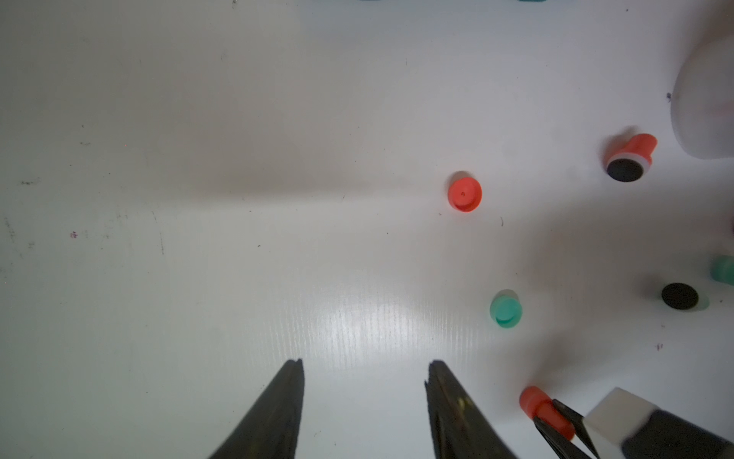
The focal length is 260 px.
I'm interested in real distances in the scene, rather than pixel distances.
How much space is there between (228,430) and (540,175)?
1.099ft

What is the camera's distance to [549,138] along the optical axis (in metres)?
0.217

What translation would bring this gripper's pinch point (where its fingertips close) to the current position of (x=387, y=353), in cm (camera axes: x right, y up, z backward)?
(1.9, -5.1, -12.8)

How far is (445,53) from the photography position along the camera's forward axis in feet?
0.649

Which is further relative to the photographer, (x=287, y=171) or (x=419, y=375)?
(x=419, y=375)

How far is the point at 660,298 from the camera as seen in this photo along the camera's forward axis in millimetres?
252

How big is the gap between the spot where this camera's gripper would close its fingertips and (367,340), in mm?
131

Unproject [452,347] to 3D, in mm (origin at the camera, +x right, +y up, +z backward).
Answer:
(78, -100, -230)

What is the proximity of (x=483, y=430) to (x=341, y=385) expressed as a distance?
0.608ft

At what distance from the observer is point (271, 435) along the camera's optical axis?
6.6 cm

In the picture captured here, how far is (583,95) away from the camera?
216 millimetres

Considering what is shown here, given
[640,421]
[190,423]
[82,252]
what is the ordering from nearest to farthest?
[640,421] < [82,252] < [190,423]

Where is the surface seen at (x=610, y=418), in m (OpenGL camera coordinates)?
(0.134, -0.097, -0.139)

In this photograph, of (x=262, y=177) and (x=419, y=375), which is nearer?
(x=262, y=177)

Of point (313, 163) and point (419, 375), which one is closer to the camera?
point (313, 163)

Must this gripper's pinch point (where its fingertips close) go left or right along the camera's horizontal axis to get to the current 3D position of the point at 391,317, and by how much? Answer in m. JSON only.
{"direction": "right", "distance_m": 0.022}

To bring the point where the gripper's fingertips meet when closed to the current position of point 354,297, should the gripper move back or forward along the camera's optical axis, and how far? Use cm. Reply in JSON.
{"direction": "forward", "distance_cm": 11.8}

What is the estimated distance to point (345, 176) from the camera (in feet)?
0.657

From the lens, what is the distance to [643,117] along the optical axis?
0.225m

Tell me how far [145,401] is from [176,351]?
47 millimetres

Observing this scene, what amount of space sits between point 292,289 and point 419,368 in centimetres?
13.1

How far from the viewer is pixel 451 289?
0.223m

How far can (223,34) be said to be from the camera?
0.586ft

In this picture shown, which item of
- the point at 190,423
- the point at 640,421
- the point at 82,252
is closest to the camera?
the point at 640,421

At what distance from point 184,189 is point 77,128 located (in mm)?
76

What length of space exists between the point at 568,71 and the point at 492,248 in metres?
0.150

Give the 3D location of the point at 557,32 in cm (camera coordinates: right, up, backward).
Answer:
(15.5, 14.8, -20.6)
